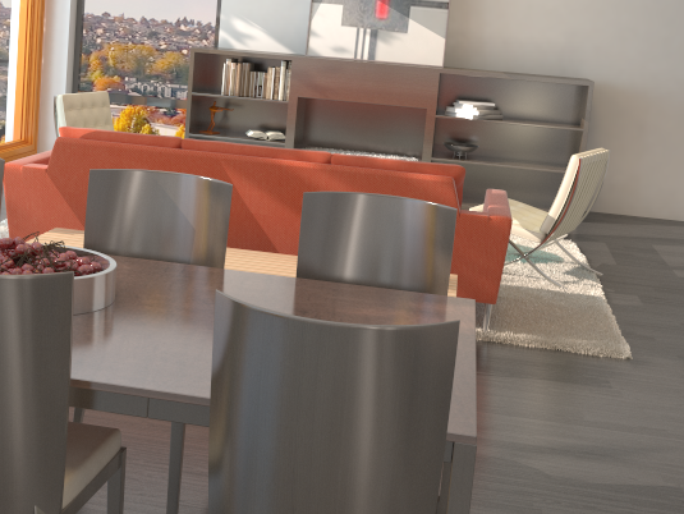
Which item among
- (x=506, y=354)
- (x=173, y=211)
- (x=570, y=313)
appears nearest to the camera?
(x=173, y=211)

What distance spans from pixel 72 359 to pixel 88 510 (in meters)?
1.04

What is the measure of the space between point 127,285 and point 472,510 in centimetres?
135

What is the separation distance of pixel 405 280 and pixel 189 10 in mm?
7325

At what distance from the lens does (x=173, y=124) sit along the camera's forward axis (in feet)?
34.7

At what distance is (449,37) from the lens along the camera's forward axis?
1007 centimetres

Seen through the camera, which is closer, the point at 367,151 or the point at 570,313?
the point at 570,313

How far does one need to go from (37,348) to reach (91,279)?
0.65m

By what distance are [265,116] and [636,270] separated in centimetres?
384

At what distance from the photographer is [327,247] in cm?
360

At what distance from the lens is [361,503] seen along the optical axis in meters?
2.20

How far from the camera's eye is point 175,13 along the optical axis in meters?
10.4

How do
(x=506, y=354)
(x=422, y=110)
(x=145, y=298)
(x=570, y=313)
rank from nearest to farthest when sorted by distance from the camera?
(x=145, y=298) < (x=506, y=354) < (x=570, y=313) < (x=422, y=110)

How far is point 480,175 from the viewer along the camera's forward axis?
1013 centimetres

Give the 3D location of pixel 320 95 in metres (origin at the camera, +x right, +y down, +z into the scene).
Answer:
(-0.18, -1.38, 9.61)

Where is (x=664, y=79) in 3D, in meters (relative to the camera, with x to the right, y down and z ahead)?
(2.76, -1.53, 9.95)

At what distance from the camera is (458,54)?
397 inches

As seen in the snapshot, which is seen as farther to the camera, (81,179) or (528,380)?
(81,179)

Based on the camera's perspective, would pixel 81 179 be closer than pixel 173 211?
No

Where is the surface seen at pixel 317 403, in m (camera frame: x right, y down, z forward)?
(-0.05, 0.27, 2.12)

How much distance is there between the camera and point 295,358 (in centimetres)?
210

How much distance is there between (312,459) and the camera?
2.16 meters

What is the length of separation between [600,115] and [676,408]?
5.49 metres
